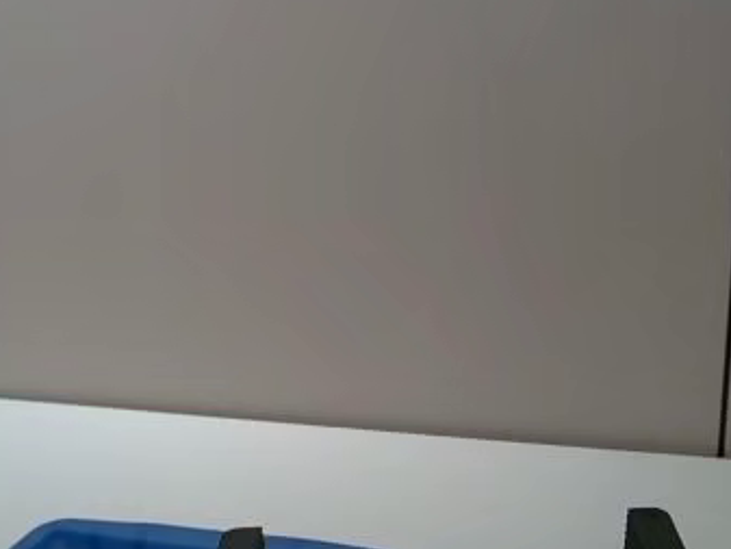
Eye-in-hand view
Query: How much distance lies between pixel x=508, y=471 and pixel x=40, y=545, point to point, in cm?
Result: 29.0 centimetres
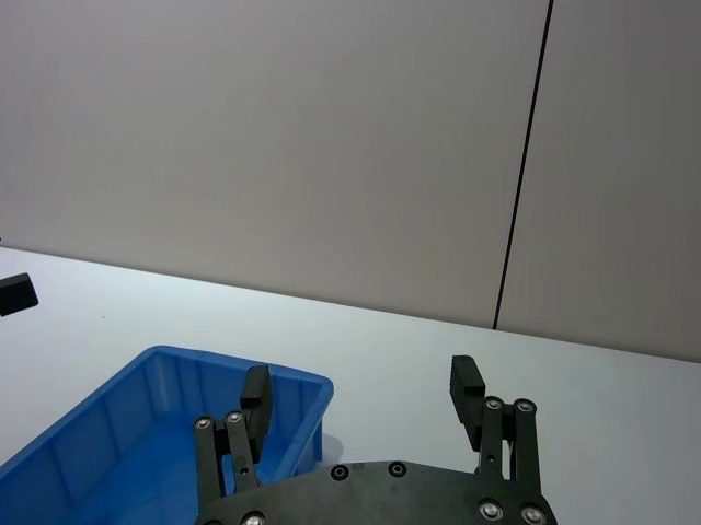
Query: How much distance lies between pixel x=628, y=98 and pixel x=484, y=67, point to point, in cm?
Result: 14.6 centimetres
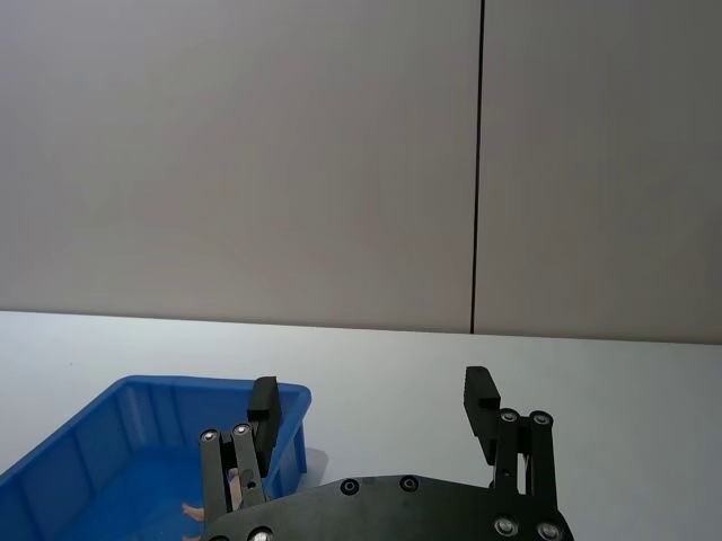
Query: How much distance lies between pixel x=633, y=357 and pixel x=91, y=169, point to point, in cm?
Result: 74.3 centimetres
